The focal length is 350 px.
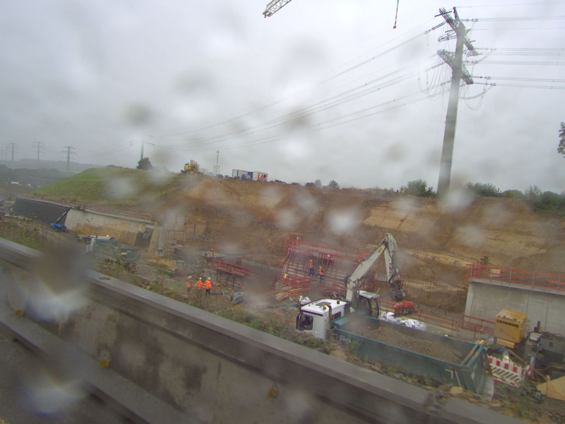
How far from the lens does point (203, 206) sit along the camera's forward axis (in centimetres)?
7086

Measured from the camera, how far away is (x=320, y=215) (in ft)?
220

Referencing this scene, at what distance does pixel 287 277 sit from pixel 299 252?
313 centimetres

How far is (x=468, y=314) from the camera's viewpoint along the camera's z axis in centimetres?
2861

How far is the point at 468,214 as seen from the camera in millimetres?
55036

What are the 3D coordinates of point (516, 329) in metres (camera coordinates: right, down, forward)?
(12.38, 5.99, 17.51)

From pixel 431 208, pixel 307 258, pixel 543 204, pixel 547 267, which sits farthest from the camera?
pixel 431 208

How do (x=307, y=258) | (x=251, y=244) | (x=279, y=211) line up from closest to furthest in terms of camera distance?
(x=307, y=258), (x=251, y=244), (x=279, y=211)

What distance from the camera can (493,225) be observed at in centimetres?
4967

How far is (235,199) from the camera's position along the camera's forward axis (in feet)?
250

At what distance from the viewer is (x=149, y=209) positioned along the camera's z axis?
2819 inches

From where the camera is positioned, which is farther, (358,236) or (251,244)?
(251,244)

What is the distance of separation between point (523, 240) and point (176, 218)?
54491mm

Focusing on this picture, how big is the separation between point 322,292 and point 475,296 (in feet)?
47.8

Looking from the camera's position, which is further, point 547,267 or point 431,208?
point 431,208

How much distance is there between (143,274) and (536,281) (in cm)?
3893

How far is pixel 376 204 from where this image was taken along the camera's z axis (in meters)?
64.5

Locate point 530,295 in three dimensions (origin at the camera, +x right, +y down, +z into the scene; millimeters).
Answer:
(19739, 6375, 26261)

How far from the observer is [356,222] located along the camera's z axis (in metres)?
61.6

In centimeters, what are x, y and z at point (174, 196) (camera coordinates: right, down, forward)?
(-2247, -295, 7448)

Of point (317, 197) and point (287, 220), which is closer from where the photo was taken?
point (287, 220)

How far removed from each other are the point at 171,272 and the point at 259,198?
1448 inches

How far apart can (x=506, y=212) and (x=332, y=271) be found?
30.7 m
